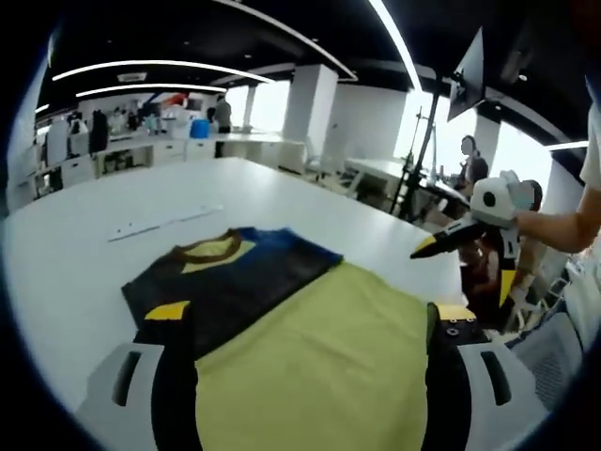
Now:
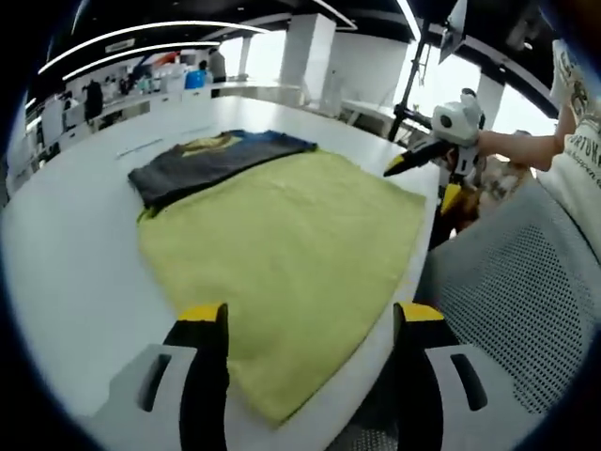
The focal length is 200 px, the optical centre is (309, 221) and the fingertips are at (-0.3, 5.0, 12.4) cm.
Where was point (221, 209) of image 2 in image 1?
[243, 382]
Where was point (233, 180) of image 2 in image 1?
[251, 332]
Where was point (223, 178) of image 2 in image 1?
[240, 330]
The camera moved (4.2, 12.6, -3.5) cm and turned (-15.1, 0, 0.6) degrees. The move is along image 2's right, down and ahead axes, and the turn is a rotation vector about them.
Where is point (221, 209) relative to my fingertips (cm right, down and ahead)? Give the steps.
In image 1: (243, 382)
Lens distortion: too large to triangulate
Estimated depth ≈ 20.9 cm
Right of the camera ≈ -9.9 cm
Down from the camera ≈ -1.4 cm
From the fingertips = (right, down, depth) - fingertips = (-9.9, -1.4, 20.9) - (-0.3, 5.0, 12.4) = (-9.6, -6.4, 8.5) cm
Between the fingers? no
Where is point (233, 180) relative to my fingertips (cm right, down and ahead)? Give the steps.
In image 1: (251, 332)
Lens distortion: too large to triangulate
Estimated depth ≈ 25.6 cm
Right of the camera ≈ -10.4 cm
Down from the camera ≈ -5.6 cm
From the fingertips = (right, down, depth) - fingertips = (-10.4, -5.6, 25.6) - (-0.3, 5.0, 12.4) = (-10.1, -10.6, 13.2) cm
Between the fingers? no
